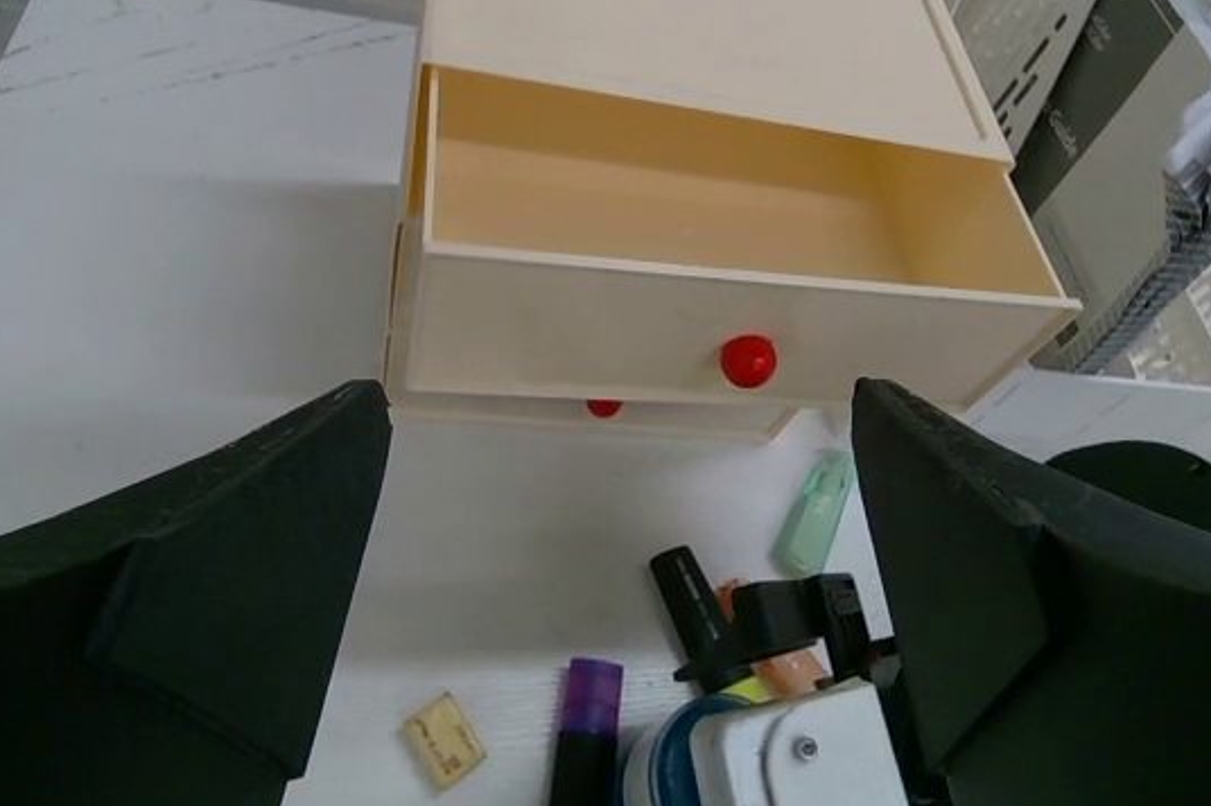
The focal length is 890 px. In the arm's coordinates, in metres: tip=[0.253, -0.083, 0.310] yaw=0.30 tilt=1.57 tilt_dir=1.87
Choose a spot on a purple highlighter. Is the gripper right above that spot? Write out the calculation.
Purple highlighter: pixel (584, 768)
Spot straight below the gripper: (438, 762)
Gap right in the image: about 0.062 m
Gap up in the image: about 0.001 m
Image right, in the arm's axes = (cos(yaw), sin(yaw)) = (cos(0.30), sin(0.30)) = (0.955, 0.296)
Image up, in the arm's axes = (-sin(yaw), cos(yaw)) = (-0.296, 0.955)
Move = gap right * image right + gap up * image up = 0.062 * (0.955, 0.296) + 0.001 * (-0.296, 0.955) = (0.059, 0.019) m
Target = tip + move = (0.253, -0.083) + (0.059, 0.019) = (0.312, -0.064) m
Length of the move = sqrt(0.059^2 + 0.019^2) = 0.062 m
Lined up (within 0.02 m)? 0.062 >= 0.02, so no
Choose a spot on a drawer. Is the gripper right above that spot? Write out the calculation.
Drawer: pixel (769, 253)
Spot straight below the gripper: (438, 762)
Gap right in the image: about 0.099 m
Gap up in the image: about 0.170 m
Image right, in the arm's axes = (cos(yaw), sin(yaw)) = (cos(0.30), sin(0.30)) = (0.955, 0.296)
Image up, in the arm's axes = (-sin(yaw), cos(yaw)) = (-0.296, 0.955)
Move = gap right * image right + gap up * image up = 0.099 * (0.955, 0.296) + 0.170 * (-0.296, 0.955) = (0.044, 0.192) m
Target = tip + move = (0.253, -0.083) + (0.044, 0.192) = (0.297, 0.109) m
Length of the move = sqrt(0.044^2 + 0.192^2) = 0.197 m
Lined up (within 0.02 m)? 0.197 >= 0.02, so no
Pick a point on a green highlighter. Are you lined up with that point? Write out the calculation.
Green highlighter: pixel (805, 542)
Spot straight below the gripper: (438, 762)
Gap right in the image: about 0.182 m
Gap up in the image: about 0.119 m
Image right, in the arm's axes = (cos(yaw), sin(yaw)) = (cos(0.30), sin(0.30)) = (0.955, 0.296)
Image up, in the arm's axes = (-sin(yaw), cos(yaw)) = (-0.296, 0.955)
Move = gap right * image right + gap up * image up = 0.182 * (0.955, 0.296) + 0.119 * (-0.296, 0.955) = (0.139, 0.168) m
Target = tip + move = (0.253, -0.083) + (0.139, 0.168) = (0.392, 0.085) m
Length of the move = sqrt(0.139^2 + 0.168^2) = 0.218 m
Lined up (within 0.02 m)? 0.218 >= 0.02, so no
